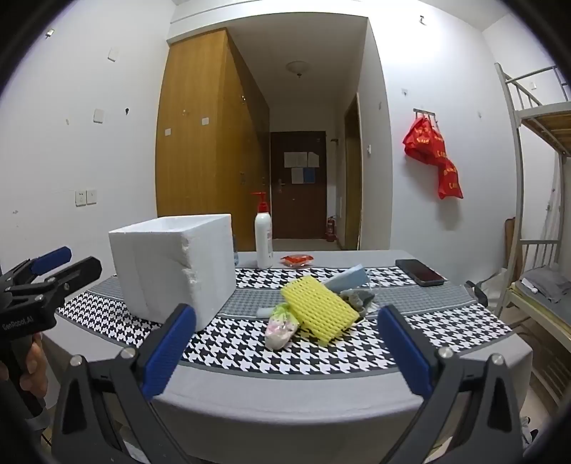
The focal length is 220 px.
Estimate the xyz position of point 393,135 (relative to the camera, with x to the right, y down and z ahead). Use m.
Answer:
(0.750, -0.748, 1.256)

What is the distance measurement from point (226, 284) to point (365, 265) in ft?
1.255

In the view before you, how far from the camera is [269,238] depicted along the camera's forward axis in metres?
0.579

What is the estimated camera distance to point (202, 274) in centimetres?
31.2

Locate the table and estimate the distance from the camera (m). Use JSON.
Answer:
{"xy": [286, 400], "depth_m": 0.187}

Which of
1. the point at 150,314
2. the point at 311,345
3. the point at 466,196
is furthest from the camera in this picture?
the point at 466,196

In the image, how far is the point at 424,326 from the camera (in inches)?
11.31

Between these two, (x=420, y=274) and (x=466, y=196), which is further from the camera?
(x=466, y=196)

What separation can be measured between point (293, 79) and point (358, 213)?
7.096 ft

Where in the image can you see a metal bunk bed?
(535, 214)

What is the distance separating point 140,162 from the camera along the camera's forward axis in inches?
53.08

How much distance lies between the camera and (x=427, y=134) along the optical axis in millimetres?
1121

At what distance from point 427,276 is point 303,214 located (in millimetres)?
3703

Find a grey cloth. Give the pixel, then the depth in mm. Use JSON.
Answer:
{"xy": [357, 298], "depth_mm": 324}

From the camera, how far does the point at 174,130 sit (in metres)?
1.469

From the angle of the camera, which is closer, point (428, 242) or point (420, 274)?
point (420, 274)

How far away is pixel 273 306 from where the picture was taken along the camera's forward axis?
1.274 ft

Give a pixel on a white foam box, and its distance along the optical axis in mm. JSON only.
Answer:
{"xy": [175, 264], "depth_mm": 276}

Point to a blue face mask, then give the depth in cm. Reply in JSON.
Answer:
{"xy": [348, 278], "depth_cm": 36.8}

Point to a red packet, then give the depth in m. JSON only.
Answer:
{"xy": [298, 260], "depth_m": 0.580}

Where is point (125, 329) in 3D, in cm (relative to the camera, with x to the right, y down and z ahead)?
(-27.9, 15.0, 28.1)

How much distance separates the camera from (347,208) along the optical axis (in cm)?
292.7

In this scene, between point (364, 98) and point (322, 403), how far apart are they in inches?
90.91
